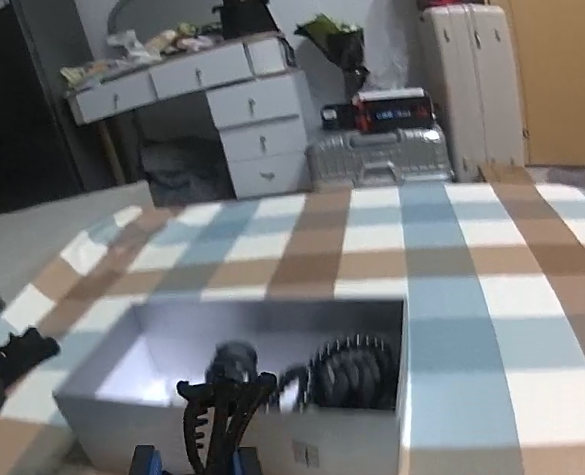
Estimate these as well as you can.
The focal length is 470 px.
I'm wondering how far the spot at x=573, y=224 is from the spot at x=337, y=248. Use inches. A rough figure will do. Tell me briefly.

roughly 11 in

Roughly how far is the spot at x=126, y=401 from the spot at x=137, y=145 in the actual scene in inches? A rough figure will do. Tell me briefly.

Roughly 85 in in a straight line.

What distance separates the spot at x=263, y=121 from the camera in inches? A rough figure will do. Tell me briefly.

Estimated at 70 in.

Which is the more faraway one, the spot at x=126, y=401 or the spot at x=137, y=145? Tell me briefly.

the spot at x=137, y=145

Estimate the distance that separates the spot at x=1, y=205 and the spot at x=263, y=121. Use inches. A rough figure will do. Tell me briefly.

Roughly 57 in.

Need the closer of the spot at x=573, y=224 and the spot at x=1, y=205 to the camera. Tell me briefly.

Going with the spot at x=573, y=224.

